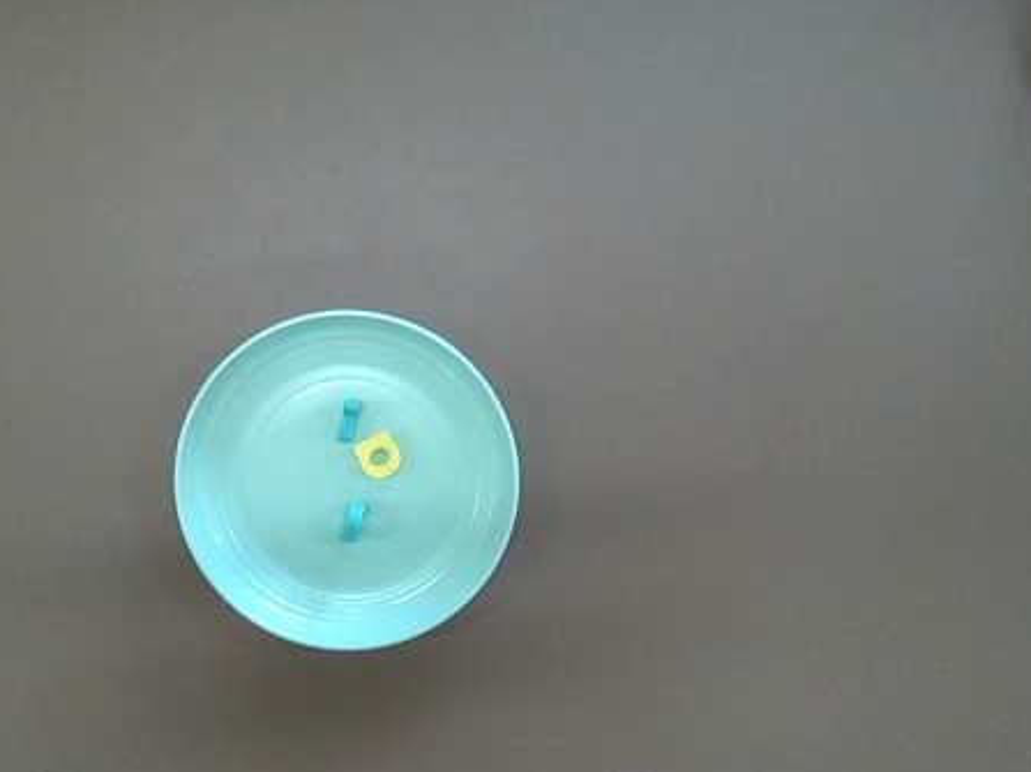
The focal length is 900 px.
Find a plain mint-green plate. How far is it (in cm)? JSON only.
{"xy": [268, 480], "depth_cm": 53.3}
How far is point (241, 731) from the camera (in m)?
0.556
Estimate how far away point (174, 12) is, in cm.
50.3
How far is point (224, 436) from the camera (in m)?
0.524
